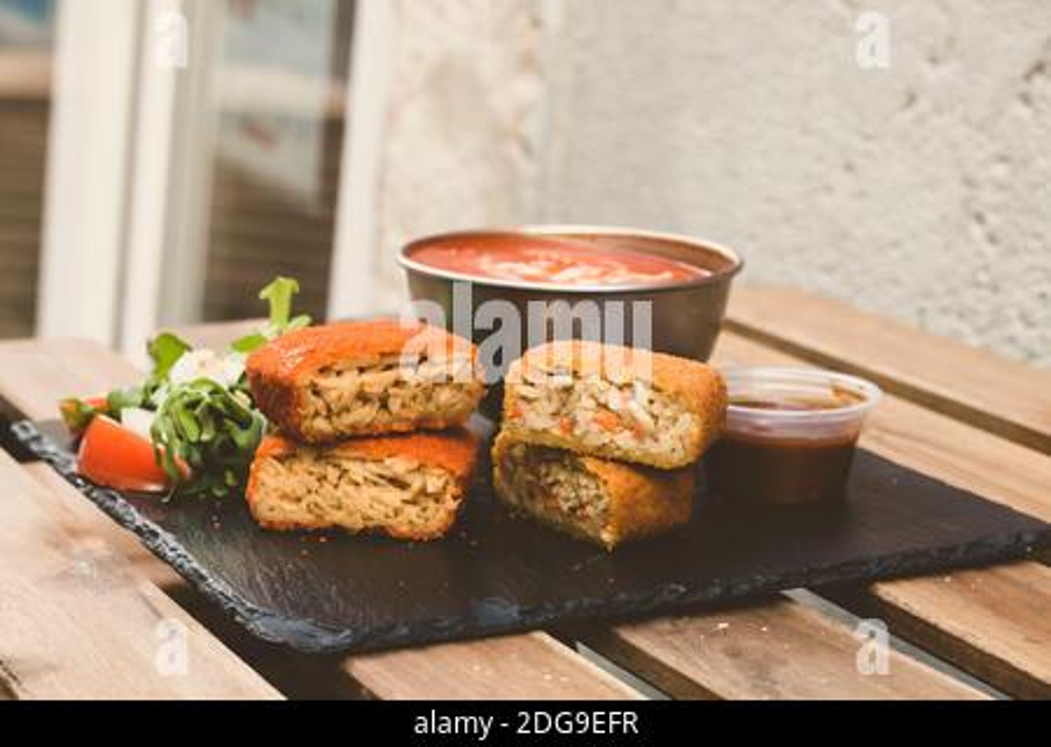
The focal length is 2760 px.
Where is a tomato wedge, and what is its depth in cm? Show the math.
Position in the image: (120, 458)
Edge pixels: (85, 437), (166, 489)
Apparent span = sqrt((166 - 85)**2 + (489 - 437)**2) = 96 px
Real span ~ 3.4 cm
Distance = focal length * real span / apparent span = 2760 * 3.4 / 96 = 97.8 cm
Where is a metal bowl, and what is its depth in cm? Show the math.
Position in the image: (669, 299)
Edge pixels: (409, 283), (727, 297)
Apparent span = sqrt((727 - 409)**2 + (297 - 283)**2) = 318 px
Real span ~ 11.7 cm
Distance = focal length * real span / apparent span = 2760 * 11.7 / 318 = 101.5 cm
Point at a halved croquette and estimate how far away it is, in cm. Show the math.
Position in the image: (365, 381)
Edge pixels: (251, 384), (482, 377)
Apparent span = sqrt((482 - 251)**2 + (384 - 377)**2) = 231 px
Real span ~ 7.9 cm
Distance = focal length * real span / apparent span = 2760 * 7.9 / 231 = 94.4 cm
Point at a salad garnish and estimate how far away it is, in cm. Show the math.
Position in the image: (185, 412)
Edge pixels: (92, 479), (309, 318)
Apparent span = sqrt((309 - 92)**2 + (479 - 318)**2) = 270 px
Real span ~ 9.6 cm
Distance = focal length * real span / apparent span = 2760 * 9.6 / 270 = 98.1 cm
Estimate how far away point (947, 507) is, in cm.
100.4
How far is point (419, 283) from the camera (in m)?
1.033
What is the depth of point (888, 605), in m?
0.927
